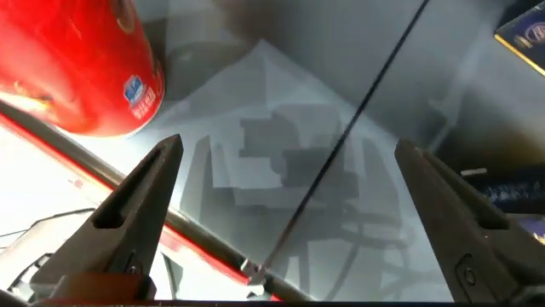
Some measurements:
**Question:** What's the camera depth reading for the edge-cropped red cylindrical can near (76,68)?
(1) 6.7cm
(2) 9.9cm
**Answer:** 2

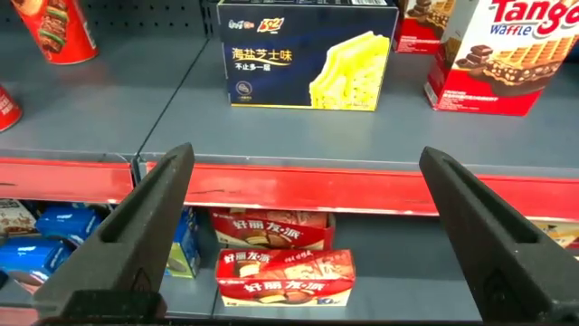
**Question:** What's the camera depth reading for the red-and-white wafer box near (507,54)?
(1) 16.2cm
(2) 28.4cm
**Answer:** 2

